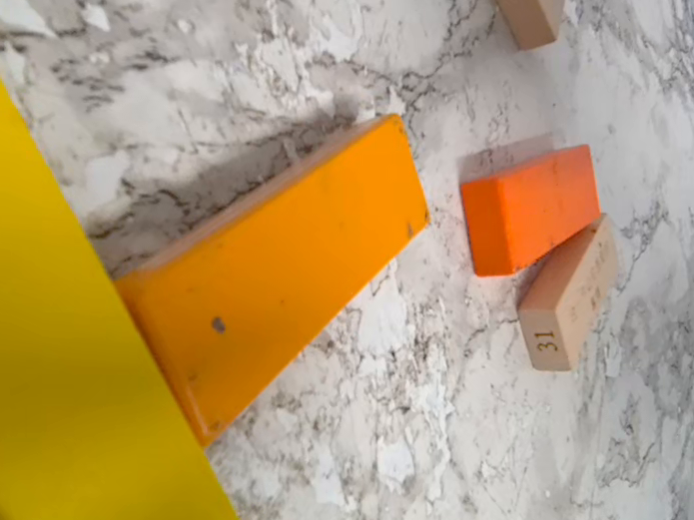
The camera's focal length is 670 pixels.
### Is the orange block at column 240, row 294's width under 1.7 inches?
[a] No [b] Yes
[b] Yes

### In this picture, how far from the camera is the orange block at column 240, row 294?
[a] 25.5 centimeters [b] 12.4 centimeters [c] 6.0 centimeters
[b] 12.4 centimeters

